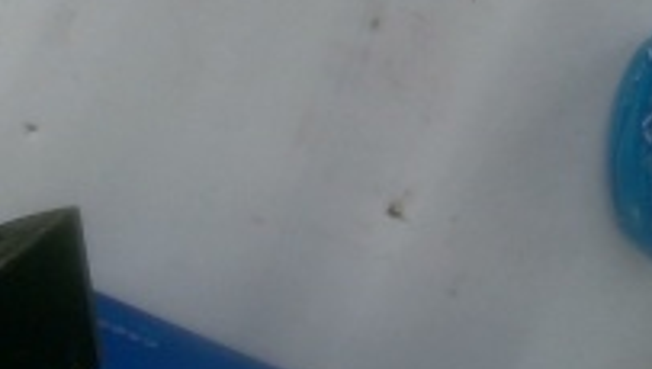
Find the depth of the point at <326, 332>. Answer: 30.2 cm
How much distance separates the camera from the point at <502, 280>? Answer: 29.0 cm
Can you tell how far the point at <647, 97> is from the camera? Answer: 23.4 cm
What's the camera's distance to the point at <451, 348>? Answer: 29.7 cm
